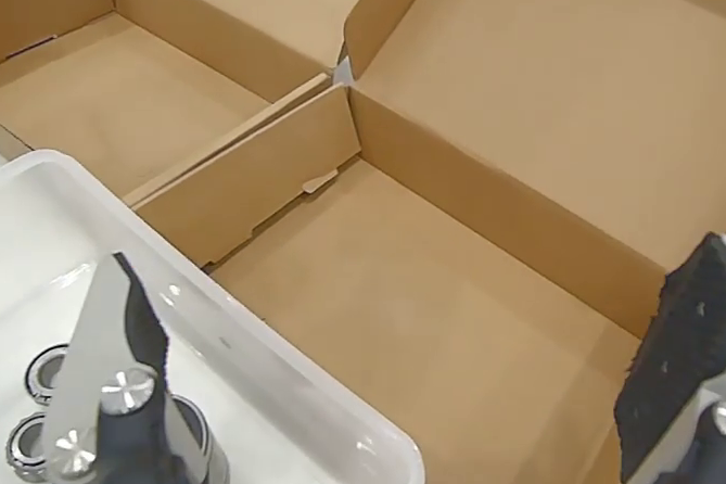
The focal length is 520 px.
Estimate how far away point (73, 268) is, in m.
0.366
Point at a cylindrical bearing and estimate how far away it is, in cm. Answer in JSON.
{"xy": [27, 437], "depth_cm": 29.2}
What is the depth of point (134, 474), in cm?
7.3
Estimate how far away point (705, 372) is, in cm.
8.1
